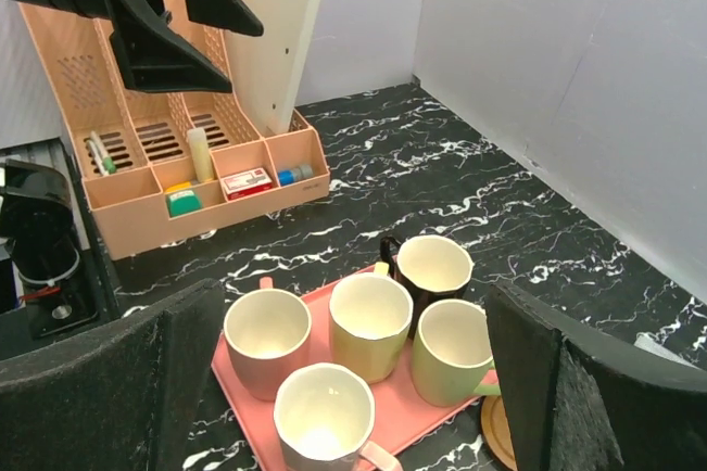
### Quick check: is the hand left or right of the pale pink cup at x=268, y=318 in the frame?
Right

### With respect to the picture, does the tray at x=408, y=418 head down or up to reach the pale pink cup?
Up

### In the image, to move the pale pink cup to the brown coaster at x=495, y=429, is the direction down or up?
Down

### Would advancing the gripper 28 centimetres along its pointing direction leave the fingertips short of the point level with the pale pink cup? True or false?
False

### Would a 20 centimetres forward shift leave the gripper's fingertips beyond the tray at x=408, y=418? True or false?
True

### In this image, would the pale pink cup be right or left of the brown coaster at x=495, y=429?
Left

